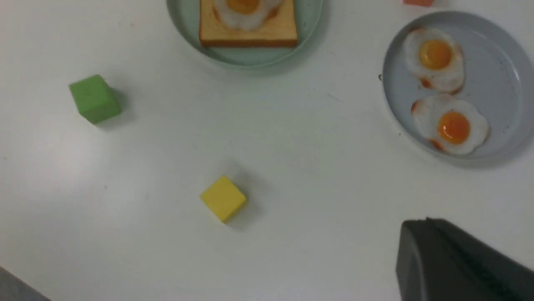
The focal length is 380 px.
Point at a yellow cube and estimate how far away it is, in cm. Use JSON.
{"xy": [223, 197], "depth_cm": 38.9}
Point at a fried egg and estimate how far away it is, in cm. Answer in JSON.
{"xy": [449, 121], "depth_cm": 44.4}
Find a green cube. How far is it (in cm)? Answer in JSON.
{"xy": [95, 100], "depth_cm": 40.6}
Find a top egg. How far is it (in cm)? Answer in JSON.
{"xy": [243, 14], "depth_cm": 44.6}
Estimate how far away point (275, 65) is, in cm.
46.3
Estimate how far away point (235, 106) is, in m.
0.449
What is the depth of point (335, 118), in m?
0.452
